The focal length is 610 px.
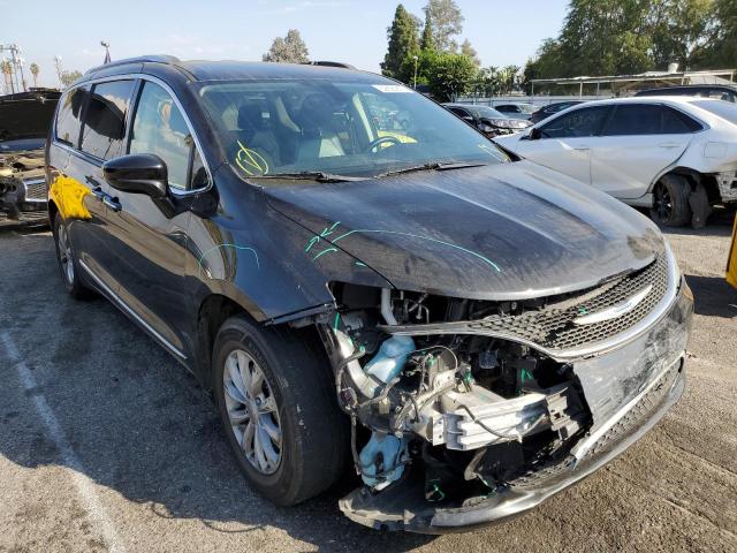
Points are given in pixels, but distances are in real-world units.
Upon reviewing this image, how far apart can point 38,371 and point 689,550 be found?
3974 mm

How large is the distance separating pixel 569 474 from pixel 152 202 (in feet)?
7.88

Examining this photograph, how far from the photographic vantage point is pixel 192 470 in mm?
2973

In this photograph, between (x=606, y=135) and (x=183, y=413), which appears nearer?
(x=183, y=413)

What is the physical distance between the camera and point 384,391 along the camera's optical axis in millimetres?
2076

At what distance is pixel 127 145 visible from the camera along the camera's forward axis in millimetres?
3744

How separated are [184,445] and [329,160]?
1674 millimetres

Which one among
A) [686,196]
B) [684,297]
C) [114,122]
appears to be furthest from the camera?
[686,196]

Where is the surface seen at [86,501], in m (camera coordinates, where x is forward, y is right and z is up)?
(2.78, -1.29, -1.03)

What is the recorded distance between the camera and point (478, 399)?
2.11 meters

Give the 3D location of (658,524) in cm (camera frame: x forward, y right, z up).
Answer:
(250, 119, -102)

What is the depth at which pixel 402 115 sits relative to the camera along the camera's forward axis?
3.80 m

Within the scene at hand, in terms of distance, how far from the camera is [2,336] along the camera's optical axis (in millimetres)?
4793

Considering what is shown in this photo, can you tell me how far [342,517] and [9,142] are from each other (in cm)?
872

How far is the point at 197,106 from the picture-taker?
3.08 meters

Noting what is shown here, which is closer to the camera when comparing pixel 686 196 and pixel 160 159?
pixel 160 159

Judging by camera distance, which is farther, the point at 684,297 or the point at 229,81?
the point at 229,81

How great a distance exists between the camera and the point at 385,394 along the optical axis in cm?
207

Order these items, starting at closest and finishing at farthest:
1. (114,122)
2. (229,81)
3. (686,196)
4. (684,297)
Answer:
(684,297) → (229,81) → (114,122) → (686,196)

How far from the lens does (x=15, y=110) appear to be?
872 cm

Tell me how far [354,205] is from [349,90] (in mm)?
1473

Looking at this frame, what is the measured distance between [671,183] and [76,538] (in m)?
7.43

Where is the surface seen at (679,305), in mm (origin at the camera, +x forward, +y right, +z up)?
(2717, 1394, -131)
